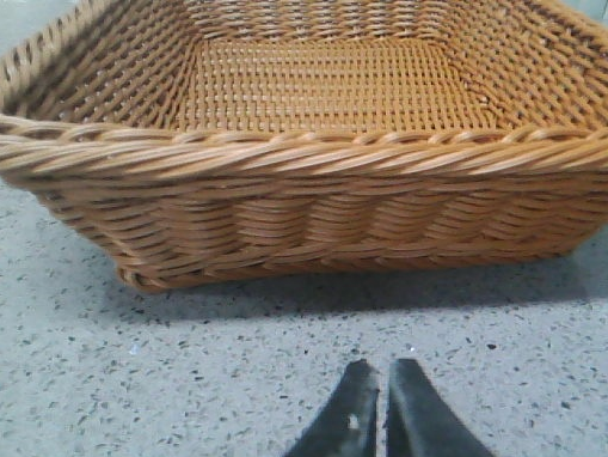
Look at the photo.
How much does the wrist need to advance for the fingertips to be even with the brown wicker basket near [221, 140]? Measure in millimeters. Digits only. 56
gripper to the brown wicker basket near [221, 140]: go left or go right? left
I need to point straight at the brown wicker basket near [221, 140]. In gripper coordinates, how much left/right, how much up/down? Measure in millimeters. left: 40, then up: 48
